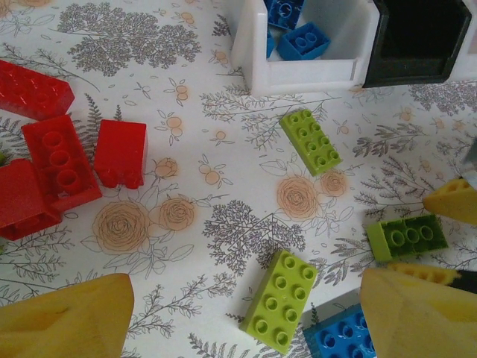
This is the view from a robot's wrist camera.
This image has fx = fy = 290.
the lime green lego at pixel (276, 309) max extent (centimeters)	6.2
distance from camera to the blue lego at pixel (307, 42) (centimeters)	30.0
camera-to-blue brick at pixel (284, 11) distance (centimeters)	30.5
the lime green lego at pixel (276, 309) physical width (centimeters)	3.4
